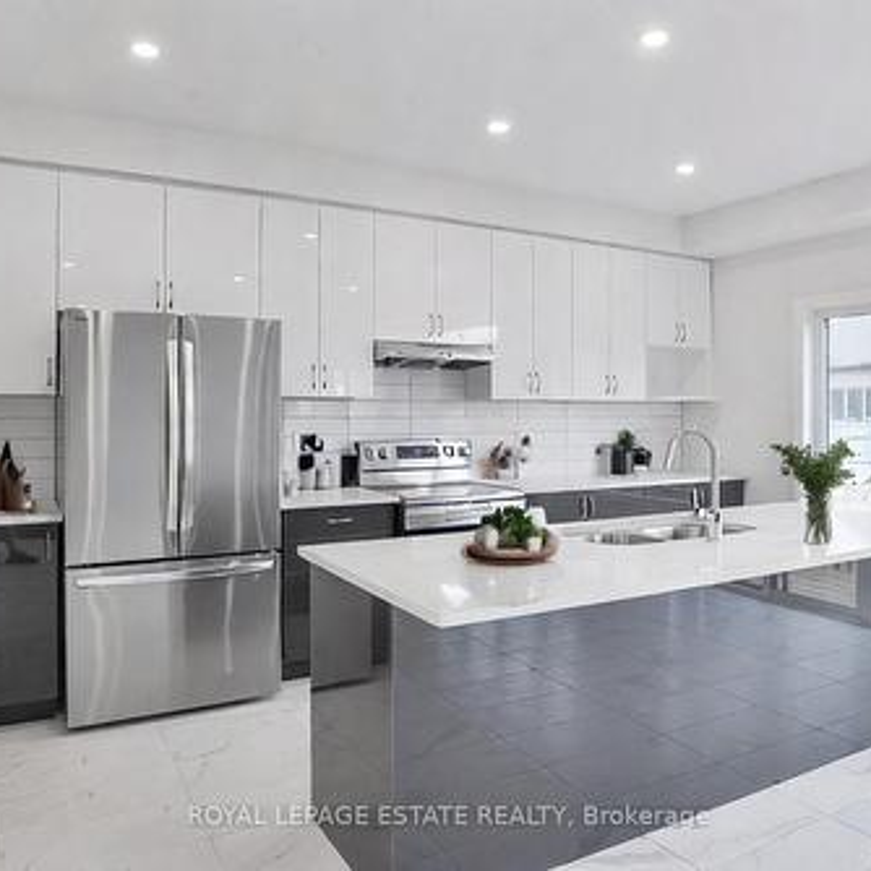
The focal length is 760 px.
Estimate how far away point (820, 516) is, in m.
2.795
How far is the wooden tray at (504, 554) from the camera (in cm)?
233.4
